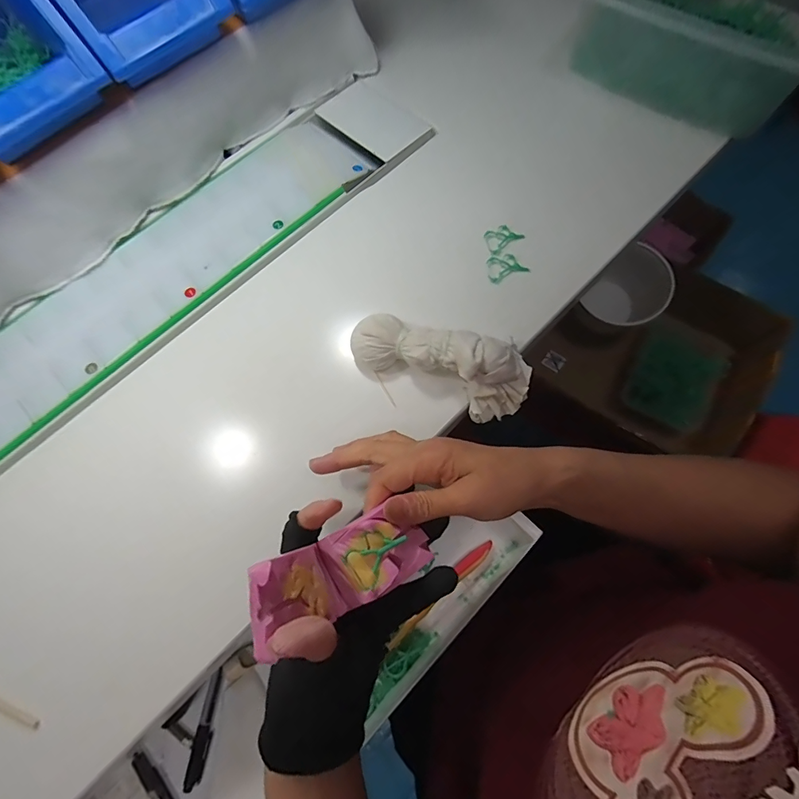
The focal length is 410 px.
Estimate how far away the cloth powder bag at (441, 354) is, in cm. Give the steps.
Edges: (351, 335), (527, 394)
Actual size ≈ 16.1 cm
Size in the image = √((527 - 351)² + (394 - 335)²) = 186 px
Depth = focal length × actual size / size in the image = 410 × 16.1 / 186 = 35.5 cm
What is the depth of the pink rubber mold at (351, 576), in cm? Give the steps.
Edges: (251, 632), (430, 549)
Actual size ≈ 11.5 cm
Size in the image = √((430 - 251)² + (632 - 549)²) = 197 px
Depth = focal length × actual size / size in the image = 410 × 11.5 / 197 = 23.9 cm
